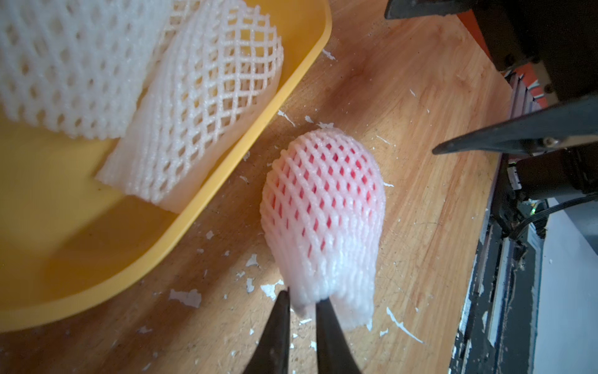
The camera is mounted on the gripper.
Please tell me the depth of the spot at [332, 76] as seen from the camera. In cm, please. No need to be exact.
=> Somewhere near 24cm.
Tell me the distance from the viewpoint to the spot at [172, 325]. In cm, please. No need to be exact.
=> The spot at [172, 325] sits about 13cm away.
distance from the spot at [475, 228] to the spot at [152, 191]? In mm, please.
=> My estimate is 350mm.
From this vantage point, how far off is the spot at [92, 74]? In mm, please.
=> The depth is 95mm.
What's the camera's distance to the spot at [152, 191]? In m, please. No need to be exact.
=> Somewhere near 0.10m.
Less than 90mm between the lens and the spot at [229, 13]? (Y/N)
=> N
